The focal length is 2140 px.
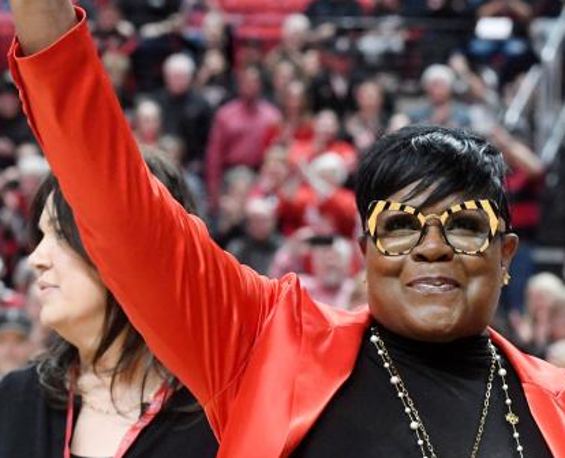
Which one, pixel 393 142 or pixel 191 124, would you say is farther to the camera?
pixel 191 124

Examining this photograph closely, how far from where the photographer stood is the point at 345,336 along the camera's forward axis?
2.79 metres

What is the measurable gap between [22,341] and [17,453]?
5.42 m

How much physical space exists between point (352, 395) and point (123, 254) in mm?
395

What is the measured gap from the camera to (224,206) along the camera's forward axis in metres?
11.6

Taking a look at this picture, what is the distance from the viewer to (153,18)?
46.7 feet

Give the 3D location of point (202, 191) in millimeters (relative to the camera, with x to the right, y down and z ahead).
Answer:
(-463, -217, 12440)

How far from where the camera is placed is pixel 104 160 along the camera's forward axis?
8.11 feet

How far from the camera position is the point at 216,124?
41.4ft

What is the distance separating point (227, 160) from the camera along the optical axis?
494 inches

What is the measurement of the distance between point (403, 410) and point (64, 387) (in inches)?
31.2

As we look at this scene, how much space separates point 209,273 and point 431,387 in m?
0.35

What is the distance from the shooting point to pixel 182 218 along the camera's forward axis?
260 cm

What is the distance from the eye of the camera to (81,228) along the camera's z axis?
2567 millimetres

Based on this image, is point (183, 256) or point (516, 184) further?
point (516, 184)

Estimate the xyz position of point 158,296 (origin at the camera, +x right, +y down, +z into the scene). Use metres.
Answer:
(-0.15, 0.08, 2.60)

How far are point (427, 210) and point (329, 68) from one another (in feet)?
34.2

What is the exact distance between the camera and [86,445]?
3.30m

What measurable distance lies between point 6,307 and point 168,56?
4015mm

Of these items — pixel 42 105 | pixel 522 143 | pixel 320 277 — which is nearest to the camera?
pixel 42 105

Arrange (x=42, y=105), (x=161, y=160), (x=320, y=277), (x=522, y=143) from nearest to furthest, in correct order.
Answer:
1. (x=42, y=105)
2. (x=161, y=160)
3. (x=320, y=277)
4. (x=522, y=143)

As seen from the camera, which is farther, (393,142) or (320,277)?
(320,277)

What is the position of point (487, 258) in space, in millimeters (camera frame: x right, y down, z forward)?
(264, 38, 2756)
